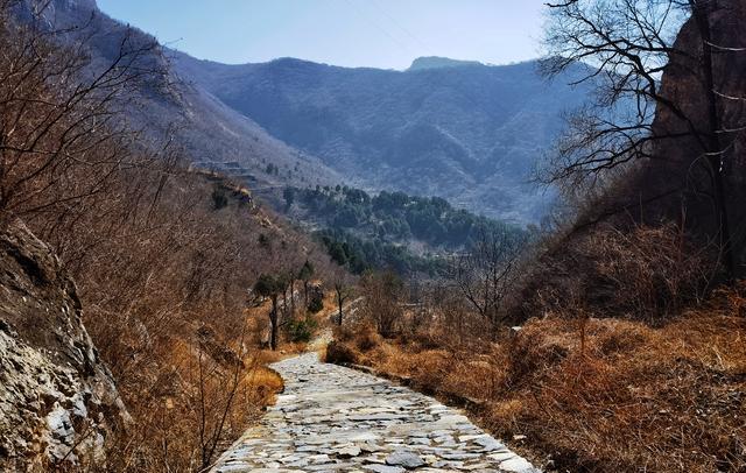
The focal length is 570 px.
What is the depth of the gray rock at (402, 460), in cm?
527.7
